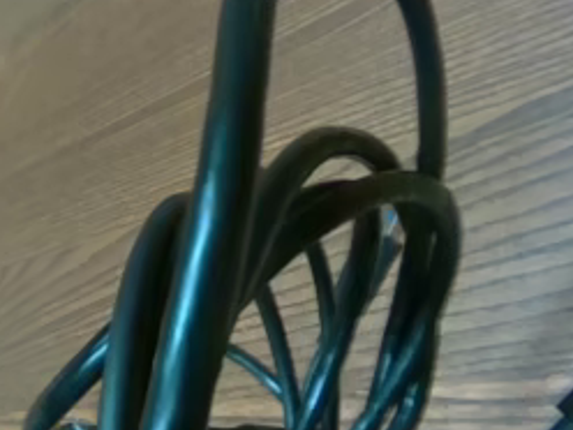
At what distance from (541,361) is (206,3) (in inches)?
13.16

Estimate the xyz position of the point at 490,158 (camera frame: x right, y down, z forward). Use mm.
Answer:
(89, -26, 357)

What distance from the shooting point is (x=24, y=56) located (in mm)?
691

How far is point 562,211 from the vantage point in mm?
329

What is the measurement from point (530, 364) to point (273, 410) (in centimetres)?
12.8

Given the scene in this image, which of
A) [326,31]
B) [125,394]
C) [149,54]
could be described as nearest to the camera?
[125,394]

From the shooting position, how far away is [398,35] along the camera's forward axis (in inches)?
16.17

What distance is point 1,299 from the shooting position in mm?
581

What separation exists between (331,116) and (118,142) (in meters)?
0.19

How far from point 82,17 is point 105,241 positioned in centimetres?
23.5

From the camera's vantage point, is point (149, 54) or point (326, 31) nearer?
point (326, 31)

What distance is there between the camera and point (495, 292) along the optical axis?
1.103 ft

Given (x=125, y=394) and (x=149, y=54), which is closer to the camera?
(x=125, y=394)

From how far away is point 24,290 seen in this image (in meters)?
0.56

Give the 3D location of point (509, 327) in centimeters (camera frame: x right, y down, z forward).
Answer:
(8.8, 4.5, 32.8)

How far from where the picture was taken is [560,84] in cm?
34.7

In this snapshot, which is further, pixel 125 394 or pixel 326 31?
pixel 326 31

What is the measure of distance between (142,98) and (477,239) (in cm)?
28.7

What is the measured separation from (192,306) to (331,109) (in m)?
0.35

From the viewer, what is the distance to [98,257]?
0.52 m

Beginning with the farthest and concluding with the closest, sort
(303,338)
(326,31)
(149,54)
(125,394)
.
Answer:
(149,54) > (326,31) > (303,338) > (125,394)

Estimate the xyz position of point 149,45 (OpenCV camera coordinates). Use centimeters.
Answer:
(-10.5, -12.9, 55.7)

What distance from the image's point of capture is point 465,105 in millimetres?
373
